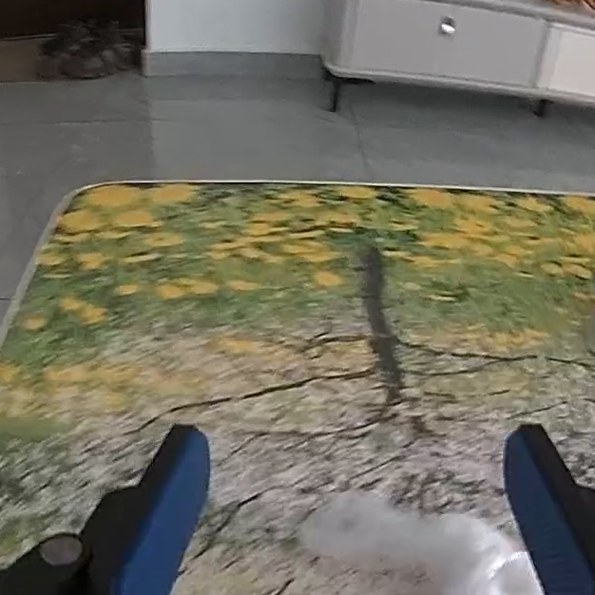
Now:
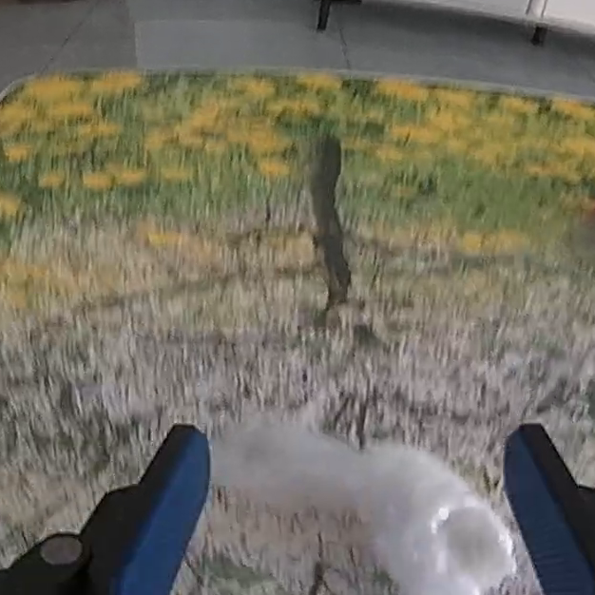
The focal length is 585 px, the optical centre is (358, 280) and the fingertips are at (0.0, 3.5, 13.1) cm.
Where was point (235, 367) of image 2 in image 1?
[316, 458]
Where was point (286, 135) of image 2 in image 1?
[335, 246]
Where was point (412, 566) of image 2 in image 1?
out of view
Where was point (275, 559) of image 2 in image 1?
out of view
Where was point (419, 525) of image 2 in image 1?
[477, 574]
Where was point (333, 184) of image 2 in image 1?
[380, 293]
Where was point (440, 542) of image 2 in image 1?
[494, 586]
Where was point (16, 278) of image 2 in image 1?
[110, 380]
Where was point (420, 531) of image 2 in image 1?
[478, 579]
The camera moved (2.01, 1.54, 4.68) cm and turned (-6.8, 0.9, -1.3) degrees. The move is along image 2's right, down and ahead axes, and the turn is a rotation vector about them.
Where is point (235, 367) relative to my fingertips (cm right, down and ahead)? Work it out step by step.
In image 1: (316, 458)
Lens distortion: small
With the camera's turn undone = (316, 458) rotated by (6.8, -0.9, 1.3) degrees = (305, 384)
Shift in x = 305 - 235 = 70 px
Pixels from centre = 305 - 358 = -53 px
Depth = (focal length * move right - pixels from centre * move ahead) / shift = (585 * 2.01 - (-53) * 4.68) / 70 = (1175.85 - (-248.04)) / 70 = 1423.89 / 70 = 20.3 cm
Right of the camera = (x - centre x) * depth / focal length = (235 - 358) * 20.3 / 585 = -4.3 cm
Down from the camera = (y - centre y) * depth / focal length = (367 - 280) * 20.3 / 585 = 3.0 cm
Offset = (right, down, depth) - fingertips = (-4.3, 3.0, 20.3) - (0.0, 3.5, 13.1) = (-4.3, -0.5, 7.2) cm
Between the fingers? no
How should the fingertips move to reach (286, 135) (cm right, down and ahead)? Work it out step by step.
In image 1: (335, 246)
Lens distortion: small
With the camera's turn undone = (335, 246) rotated by (6.8, -0.9, 1.3) degrees = (327, 175)
Shift in x = 327 - 286 = 41 px
Pixels from centre = 327 - 358 = -31 px
Depth = (focal length * move right - pixels from centre * move ahead) / shift = (585 * 2.01 - (-31) * 4.68) / 41 = (1175.85 - (-145.08)) / 41 = 1320.93 / 41 = 32.2 cm
Right of the camera ~ -4.1 cm
Down from the camera ~ -8.2 cm
Offset = (right, down, depth) - fingertips = (-4.1, -8.2, 32.2) - (0.0, 3.5, 13.1) = (-4.1, -11.7, 19.1) cm
Between the fingers? no
